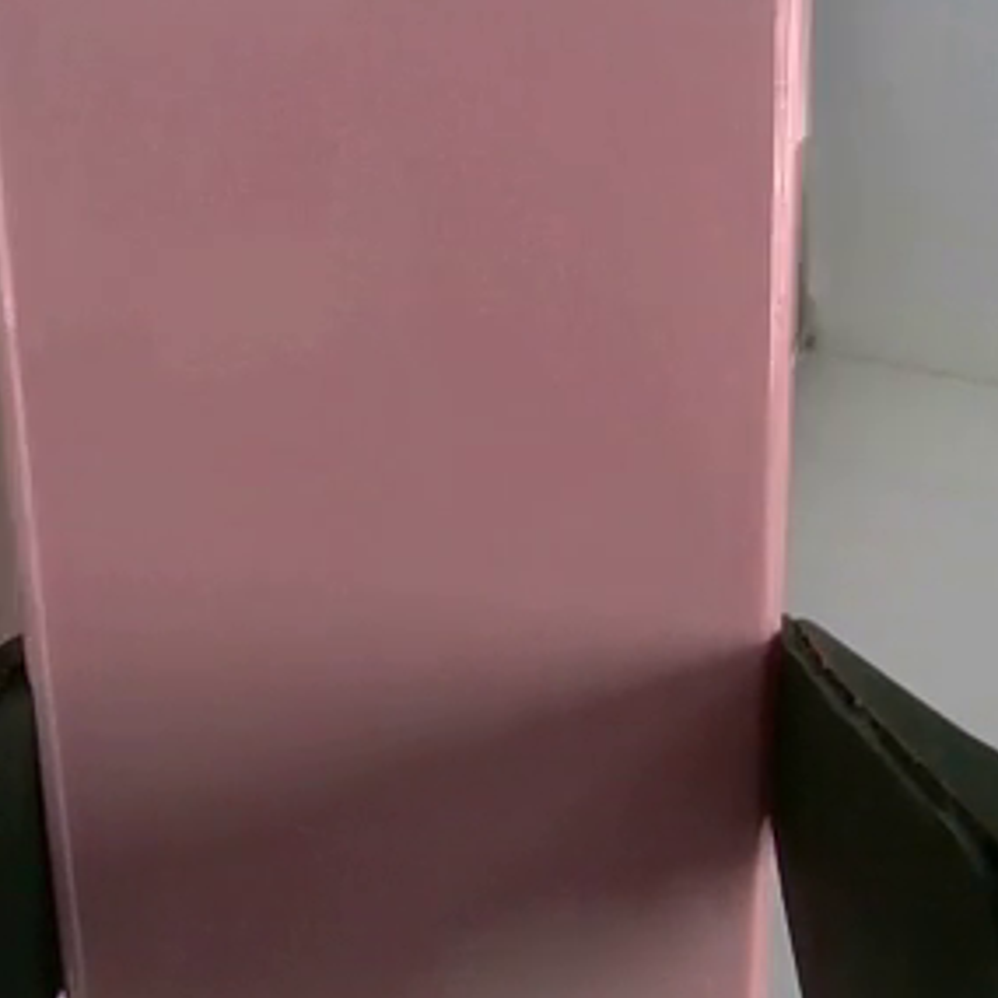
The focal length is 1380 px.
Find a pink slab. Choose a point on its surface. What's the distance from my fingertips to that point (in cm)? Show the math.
Where the fingertips would meet: pixel (436, 646), depth ≈ 14.9 cm
Pink slab: pixel (393, 334), depth ≈ 11.3 cm
Ahead = object depth - fingertip depth = 11.3 - 14.9 = -3.6 cm
Right of the fingertips ≈ -0.2 cm
Down from the fingertips ≈ -3.0 cm
Straight-line distance = √(ahead² + right² + down²) = √((-3.6)² + (-0.2)² + (-3.0)²) = 4.7 cm
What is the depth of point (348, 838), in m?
0.12
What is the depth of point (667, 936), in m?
0.14
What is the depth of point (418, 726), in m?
0.12
